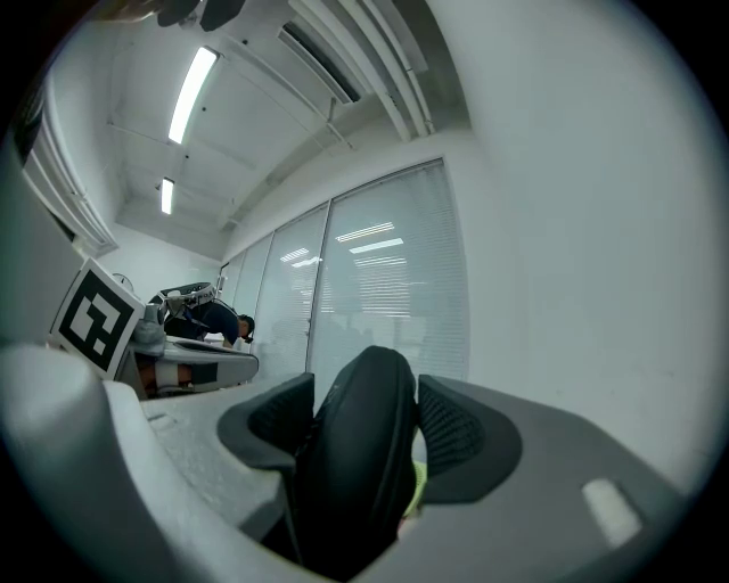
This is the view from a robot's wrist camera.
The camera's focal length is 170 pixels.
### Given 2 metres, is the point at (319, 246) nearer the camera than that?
yes

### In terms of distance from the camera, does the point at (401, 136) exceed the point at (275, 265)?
no

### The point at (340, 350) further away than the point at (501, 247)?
yes

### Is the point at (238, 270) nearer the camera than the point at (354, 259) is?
no

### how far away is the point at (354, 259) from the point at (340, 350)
0.64 metres

